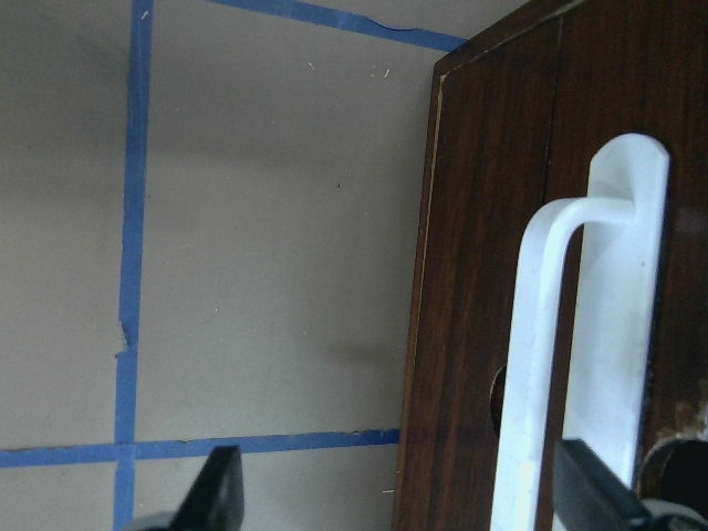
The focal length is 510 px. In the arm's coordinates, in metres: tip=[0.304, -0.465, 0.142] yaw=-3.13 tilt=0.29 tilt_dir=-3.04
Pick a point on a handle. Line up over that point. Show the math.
Handle: pixel (621, 209)
Spot straight below the gripper: (304, 350)
Offset right in the image ≈ 0.067 m
Offset up in the image ≈ 0.074 m
Image right, in the arm's axes = (cos(yaw), sin(yaw)) = (cos(-3.13), sin(-3.13)) = (-1.000, -0.012)
Image up, in the arm's axes = (-sin(yaw), cos(yaw)) = (0.012, -1.000)
Move = offset right * image right + offset up * image up = 0.067 * (-1.000, -0.012) + 0.074 * (0.012, -1.000) = (-0.066, -0.075) m
Target = tip + move = (0.304, -0.465) + (-0.066, -0.075) = (0.238, -0.540) m
Length of the move = sqrt((-0.066)^2 + (-0.075)^2) = 0.100 m
Lined up already (within 0.02 m)? 0.100 >= 0.02, so no
